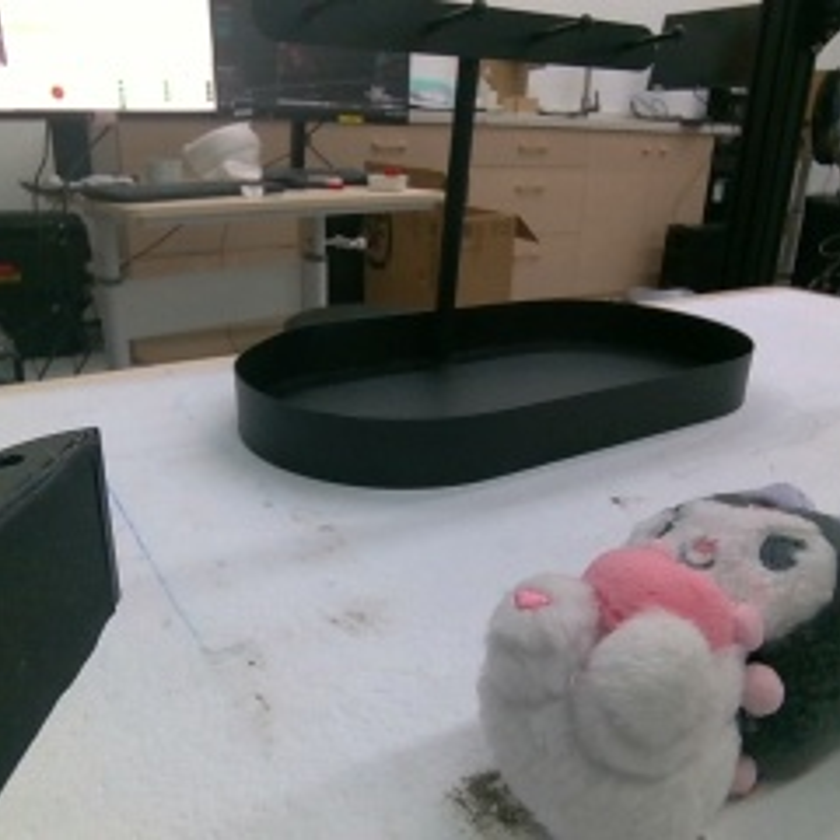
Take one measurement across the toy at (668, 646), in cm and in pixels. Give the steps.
Real size ≈ 5.9 cm
Edges: (620, 549), (742, 793)
Apparent size = sqrt((742 - 620)^2 + (793 - 549)^2) = 273 px
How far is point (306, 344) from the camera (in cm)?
41.7
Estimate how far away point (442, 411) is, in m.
0.389
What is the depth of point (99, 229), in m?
1.682
